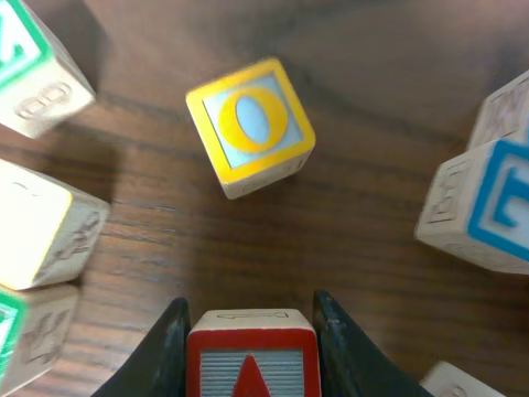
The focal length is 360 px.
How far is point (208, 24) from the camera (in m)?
0.139
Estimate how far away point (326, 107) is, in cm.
13.3
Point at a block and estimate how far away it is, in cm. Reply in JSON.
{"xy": [254, 127], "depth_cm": 10.1}
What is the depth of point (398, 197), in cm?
12.7
